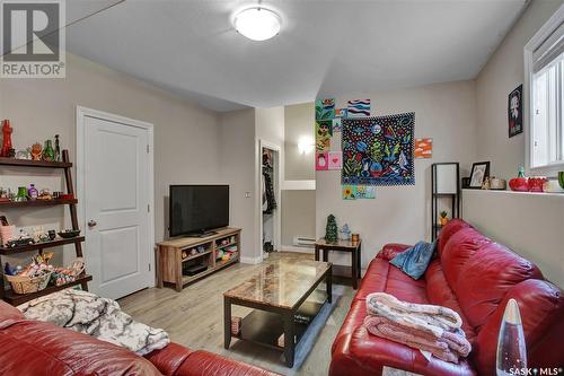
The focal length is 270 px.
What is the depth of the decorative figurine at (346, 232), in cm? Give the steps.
Edges: (345, 223), (346, 240)
Actual size ≈ 22.8 cm
Size in pixels = sqrt((346 - 345)^2 + (240 - 223)^2) = 17 px
Depth = focal length * actual size / size in pixels = 270 * 22.8 / 17 = 362.1 cm
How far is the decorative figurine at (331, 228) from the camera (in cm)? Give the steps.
Edges: (331, 213), (331, 243)
Actual size ≈ 39.8 cm
Size in pixels = 243 - 213 = 30 px
Depth = focal length * actual size / size in pixels = 270 * 39.8 / 30 = 358.2 cm
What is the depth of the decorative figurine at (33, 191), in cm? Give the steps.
Edges: (31, 183), (34, 199)
Actual size ≈ 13.5 cm
Size in pixels = sqrt((34 - 31)^2 + (199 - 183)^2) = 16 px
Depth = focal length * actual size / size in pixels = 270 * 13.5 / 16 = 227.8 cm
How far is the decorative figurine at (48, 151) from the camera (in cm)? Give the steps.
Edges: (49, 139), (48, 160)
Actual size ≈ 18.7 cm
Size in pixels = sqrt((49 - 48)^2 + (160 - 139)^2) = 21 px
Depth = focal length * actual size / size in pixels = 270 * 18.7 / 21 = 240.4 cm
